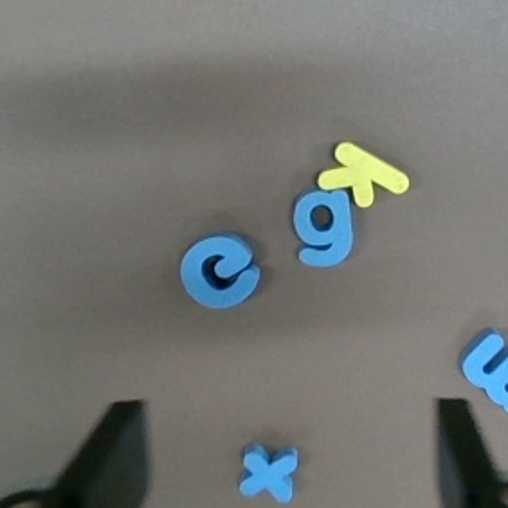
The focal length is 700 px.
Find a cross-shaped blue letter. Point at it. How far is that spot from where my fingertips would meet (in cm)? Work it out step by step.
Where the fingertips would meet: pixel (289, 429), depth ≈ 16.4 cm
Cross-shaped blue letter: pixel (265, 471), depth ≈ 31.2 cm
Ahead = object depth − fingertip depth = 31.2 − 16.4 = 14.8 cm
Right of the fingertips ≈ -2.1 cm
Down from the fingertips ≈ 7.3 cm
Distance = √(ahead² + right² + down²) = √(14.8² + (-2.1)² + 7.3²) = 16.6 cm
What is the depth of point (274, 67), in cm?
28.0
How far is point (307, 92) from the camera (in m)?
0.282
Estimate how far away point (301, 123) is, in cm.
28.5
